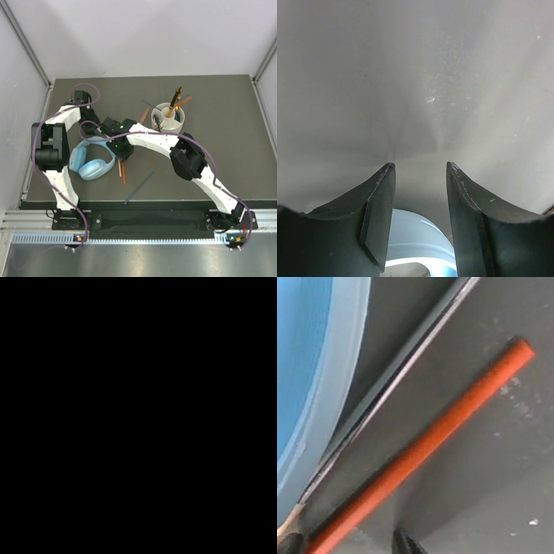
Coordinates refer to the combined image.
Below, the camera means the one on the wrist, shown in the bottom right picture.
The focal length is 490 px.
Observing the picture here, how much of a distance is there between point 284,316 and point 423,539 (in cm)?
8.8

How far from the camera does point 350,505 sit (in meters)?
0.138

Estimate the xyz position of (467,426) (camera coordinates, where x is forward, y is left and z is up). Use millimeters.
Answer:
(127, -13, -3)

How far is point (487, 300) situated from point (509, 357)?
14 mm

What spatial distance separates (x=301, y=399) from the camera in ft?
0.267

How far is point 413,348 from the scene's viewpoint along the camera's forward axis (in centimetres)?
11.7

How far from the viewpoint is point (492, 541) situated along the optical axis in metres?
0.145

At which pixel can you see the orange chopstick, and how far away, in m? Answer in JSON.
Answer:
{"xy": [423, 446], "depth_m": 0.128}

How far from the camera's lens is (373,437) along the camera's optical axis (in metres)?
0.128

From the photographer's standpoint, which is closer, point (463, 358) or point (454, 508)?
point (463, 358)

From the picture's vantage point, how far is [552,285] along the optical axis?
0.111 meters

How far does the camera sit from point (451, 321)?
0.375 feet

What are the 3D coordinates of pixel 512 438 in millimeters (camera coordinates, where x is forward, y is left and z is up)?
(129, -24, -6)

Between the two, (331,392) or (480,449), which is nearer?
(331,392)

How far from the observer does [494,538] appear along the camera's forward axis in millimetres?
145

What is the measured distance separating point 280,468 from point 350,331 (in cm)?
2.8

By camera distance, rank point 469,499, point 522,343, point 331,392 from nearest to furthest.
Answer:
point 331,392 → point 522,343 → point 469,499
